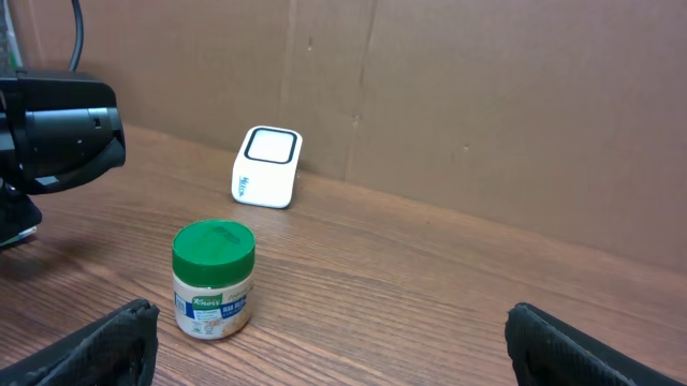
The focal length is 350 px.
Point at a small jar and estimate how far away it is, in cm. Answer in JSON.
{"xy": [213, 255], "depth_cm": 26.6}
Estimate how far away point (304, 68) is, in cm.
61.0
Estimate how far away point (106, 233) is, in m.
0.407
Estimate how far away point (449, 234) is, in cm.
53.9
